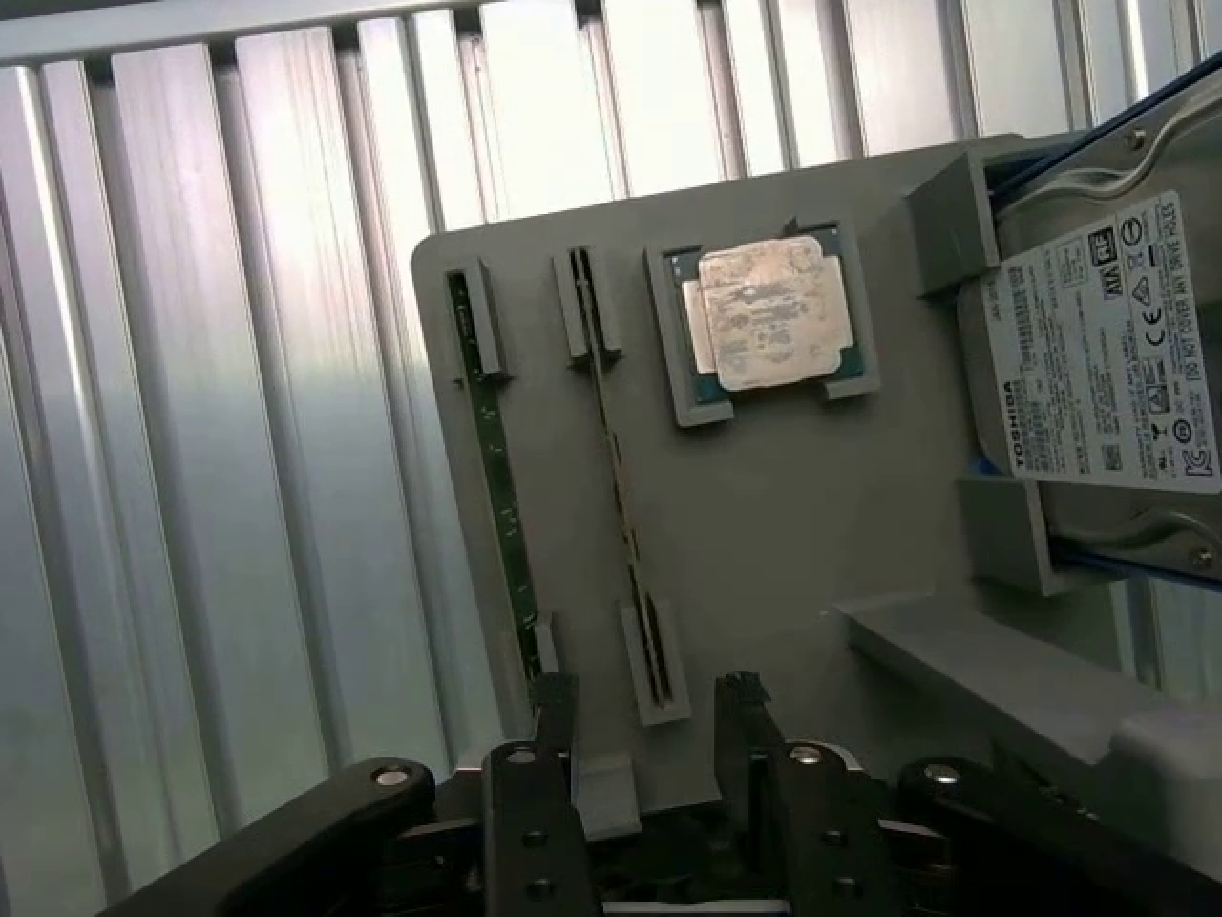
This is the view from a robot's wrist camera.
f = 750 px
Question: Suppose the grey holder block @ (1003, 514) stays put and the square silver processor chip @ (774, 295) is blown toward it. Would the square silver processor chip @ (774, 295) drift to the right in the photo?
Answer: yes

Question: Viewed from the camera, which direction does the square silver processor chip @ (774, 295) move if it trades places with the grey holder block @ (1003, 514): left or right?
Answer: right

